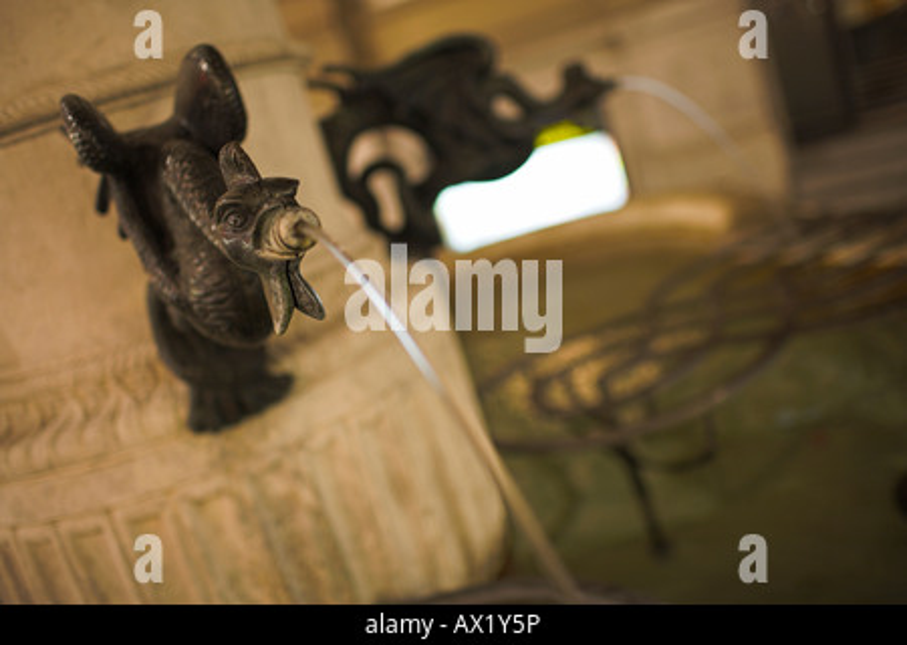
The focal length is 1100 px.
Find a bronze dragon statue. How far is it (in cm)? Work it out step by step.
Position in the image: (206, 238)
Opposite edges: (186, 57), (254, 412)
Size in pixels = √((254 − 186)² + (412 − 57)²) = 361 px
Real size ≈ 25.0 cm
Distance from the camera = focal length × real size ÷ size in pixels = 1100 × 25.0 ÷ 361 = 76.2 cm
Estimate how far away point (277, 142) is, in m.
0.89
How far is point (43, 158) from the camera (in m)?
0.81
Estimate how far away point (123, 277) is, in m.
0.84
